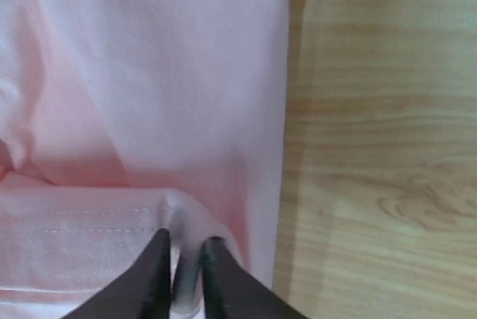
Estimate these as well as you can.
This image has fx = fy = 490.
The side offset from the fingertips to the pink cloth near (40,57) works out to 4.8 cm left.
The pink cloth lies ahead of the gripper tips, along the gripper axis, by 5.1 cm.
